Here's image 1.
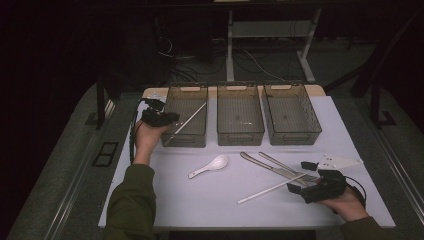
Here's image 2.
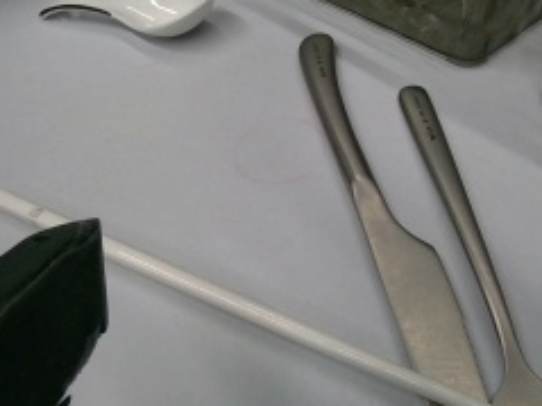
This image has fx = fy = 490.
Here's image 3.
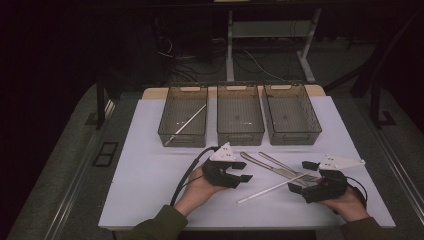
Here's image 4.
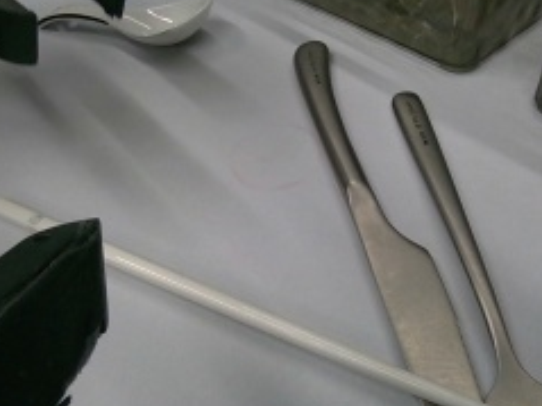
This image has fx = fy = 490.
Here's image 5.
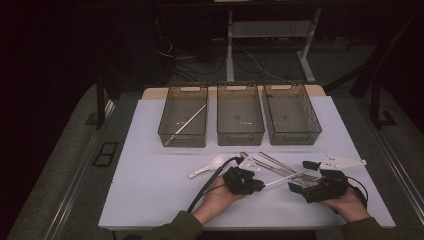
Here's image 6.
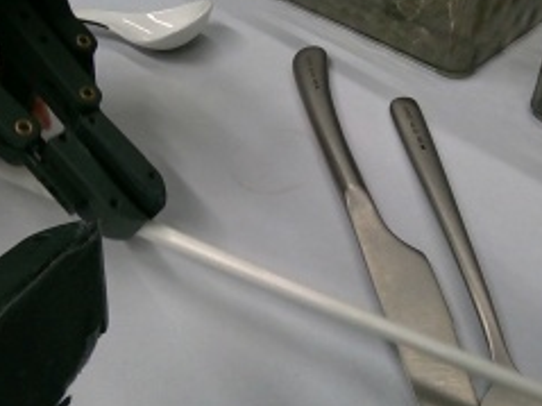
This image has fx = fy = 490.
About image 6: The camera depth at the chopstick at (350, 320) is 0.155 metres.
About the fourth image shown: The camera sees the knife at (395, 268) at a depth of 0.165 metres.
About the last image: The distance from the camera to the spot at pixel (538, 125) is 0.202 metres.
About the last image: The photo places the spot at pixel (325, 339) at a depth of 0.156 metres.
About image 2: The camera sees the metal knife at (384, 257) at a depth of 0.166 metres.
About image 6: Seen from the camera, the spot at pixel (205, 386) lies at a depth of 0.152 metres.
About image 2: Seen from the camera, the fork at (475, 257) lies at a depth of 0.159 metres.
